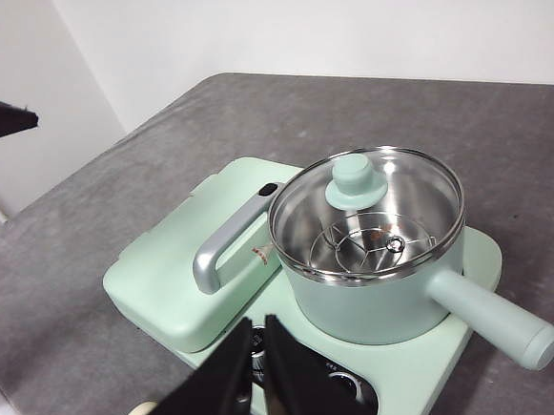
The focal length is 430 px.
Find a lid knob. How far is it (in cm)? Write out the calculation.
Pixel: (358, 186)
Endpoints: (334, 165), (372, 206)
Size in the image = √((372 - 334)² + (206 - 165)²) = 56 px
Real size ≈ 4.2 cm
Distance = focal length × real size / size in the image = 430 × 4.2 / 56 = 32.2 cm
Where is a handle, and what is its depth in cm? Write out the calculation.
Pixel: (519, 333)
Endpoints: (480, 333), (506, 299)
Size in the image = √((506 - 480)² + (333 - 299)²) = 43 px
Real size ≈ 2.8 cm
Distance = focal length × real size / size in the image = 430 × 2.8 / 43 = 28.0 cm
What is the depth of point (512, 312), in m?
0.274
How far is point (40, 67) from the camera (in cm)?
140.2
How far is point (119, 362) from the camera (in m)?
0.502
